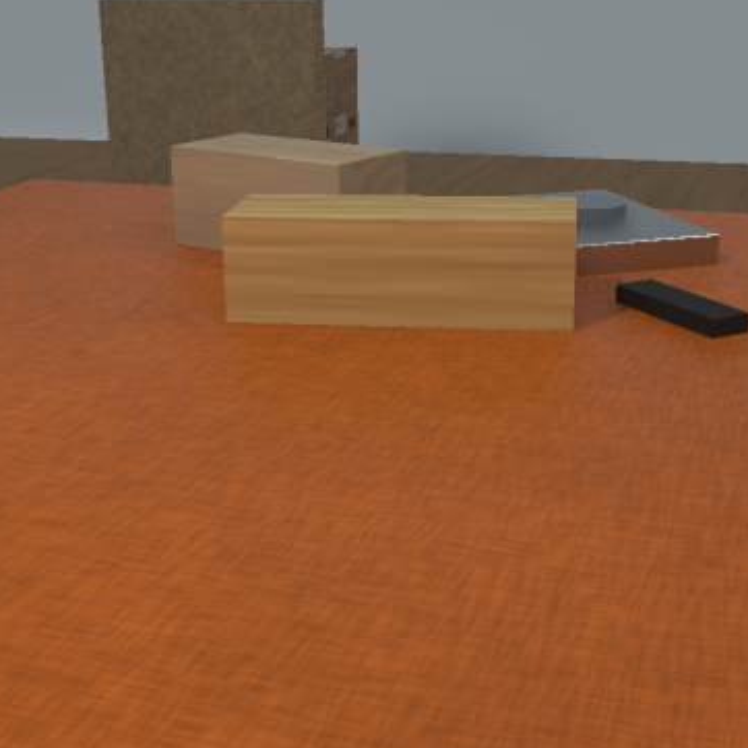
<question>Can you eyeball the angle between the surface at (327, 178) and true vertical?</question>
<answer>0°.</answer>
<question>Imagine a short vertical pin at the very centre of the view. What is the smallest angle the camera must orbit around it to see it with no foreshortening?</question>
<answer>18°.</answer>
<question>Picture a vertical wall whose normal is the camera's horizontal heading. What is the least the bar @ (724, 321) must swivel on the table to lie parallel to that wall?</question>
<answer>64°.</answer>
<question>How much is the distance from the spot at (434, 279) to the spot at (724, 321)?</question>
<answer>110 millimetres.</answer>
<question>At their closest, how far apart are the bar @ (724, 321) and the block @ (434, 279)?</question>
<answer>17 millimetres.</answer>
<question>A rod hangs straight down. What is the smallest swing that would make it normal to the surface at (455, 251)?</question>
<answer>90°.</answer>
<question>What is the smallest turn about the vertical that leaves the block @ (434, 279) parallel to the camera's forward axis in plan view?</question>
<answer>82°.</answer>
